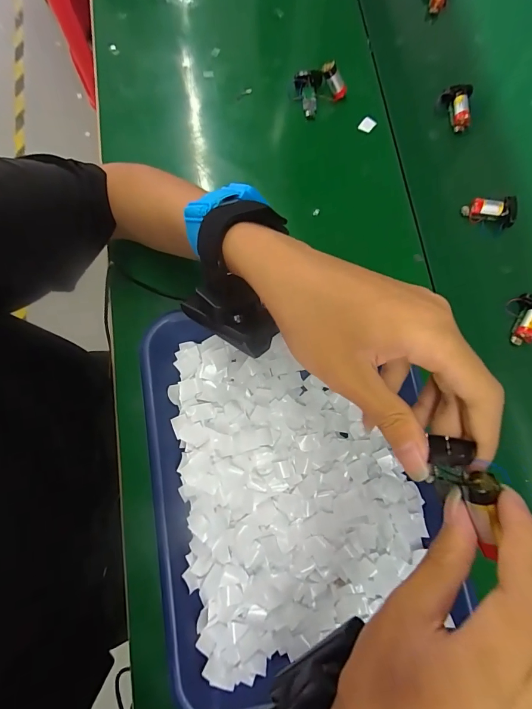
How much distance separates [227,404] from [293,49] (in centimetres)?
45.6

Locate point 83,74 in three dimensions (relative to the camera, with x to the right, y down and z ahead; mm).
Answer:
(-616, -945, 1227)

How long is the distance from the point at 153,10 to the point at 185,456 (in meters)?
0.553

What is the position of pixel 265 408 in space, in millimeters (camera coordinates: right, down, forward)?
(0, 52, 349)

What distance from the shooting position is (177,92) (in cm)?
42.9

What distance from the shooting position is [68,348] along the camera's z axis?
318 millimetres

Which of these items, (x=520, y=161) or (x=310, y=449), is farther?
(x=520, y=161)

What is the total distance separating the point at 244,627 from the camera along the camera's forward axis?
0.312m

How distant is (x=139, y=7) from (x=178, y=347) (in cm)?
45.9

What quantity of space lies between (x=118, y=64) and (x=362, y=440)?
1.736ft

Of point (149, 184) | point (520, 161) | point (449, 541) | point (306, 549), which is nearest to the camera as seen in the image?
point (449, 541)

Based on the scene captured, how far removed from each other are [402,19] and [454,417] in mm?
548

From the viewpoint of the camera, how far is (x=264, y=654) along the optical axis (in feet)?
1.010

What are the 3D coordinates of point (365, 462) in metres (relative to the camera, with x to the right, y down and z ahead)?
(0.093, 0.100, 0.338)

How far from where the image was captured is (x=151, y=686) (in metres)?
0.321

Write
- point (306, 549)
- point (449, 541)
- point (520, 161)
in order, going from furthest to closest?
point (520, 161) → point (306, 549) → point (449, 541)

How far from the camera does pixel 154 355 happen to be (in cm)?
33.7

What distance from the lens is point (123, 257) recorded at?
34.3 cm

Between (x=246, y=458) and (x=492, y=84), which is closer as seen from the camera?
(x=246, y=458)

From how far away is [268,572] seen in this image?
0.318 metres

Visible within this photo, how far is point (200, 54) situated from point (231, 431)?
454mm

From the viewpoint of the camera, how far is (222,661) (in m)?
0.305

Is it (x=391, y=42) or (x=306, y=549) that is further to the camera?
(x=391, y=42)
